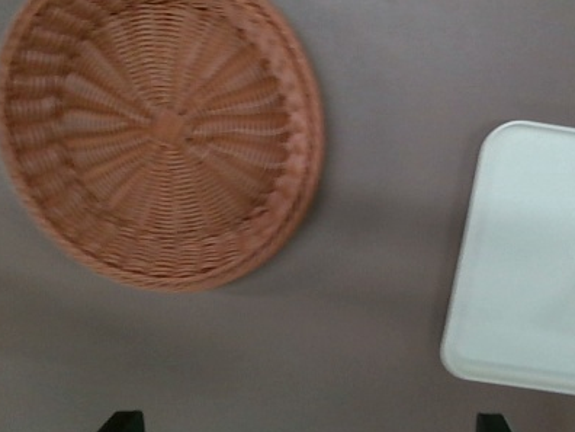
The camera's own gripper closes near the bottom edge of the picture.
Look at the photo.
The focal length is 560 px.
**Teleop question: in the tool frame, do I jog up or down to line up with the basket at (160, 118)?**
Up

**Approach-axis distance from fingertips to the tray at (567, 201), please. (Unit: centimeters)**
Around 38.3 cm

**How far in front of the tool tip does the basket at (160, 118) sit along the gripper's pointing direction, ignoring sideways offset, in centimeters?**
Around 38.2 cm

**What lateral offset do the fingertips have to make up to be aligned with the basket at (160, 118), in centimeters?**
Left by 16.8 cm

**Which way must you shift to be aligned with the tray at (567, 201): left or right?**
Right

